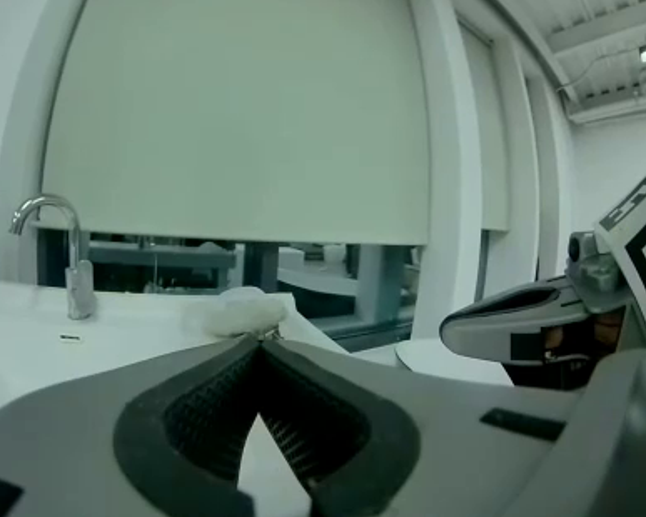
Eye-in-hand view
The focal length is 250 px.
The spot at (262, 194): more than 50 centimeters from the lens or not? Answer yes or no.
=> yes
Is the spot at (102, 9) located more distant from the camera compared to the spot at (95, 254)? Answer yes or no.
=> no
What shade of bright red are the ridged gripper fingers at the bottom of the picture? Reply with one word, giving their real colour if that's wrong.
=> Black
The spot at (366, 237) is how far from the camera (centimeters)?
=> 101.0 centimeters
Depth to the tap at pixel (80, 281), please. I need it in centimeters.
=> 33.3 centimeters
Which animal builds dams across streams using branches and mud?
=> The beaver builds dams from branches and mud.
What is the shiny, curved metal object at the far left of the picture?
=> A tap
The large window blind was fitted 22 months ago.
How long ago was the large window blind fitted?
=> 22 months ago
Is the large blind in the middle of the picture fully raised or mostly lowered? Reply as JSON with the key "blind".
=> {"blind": "mostly lowered"}
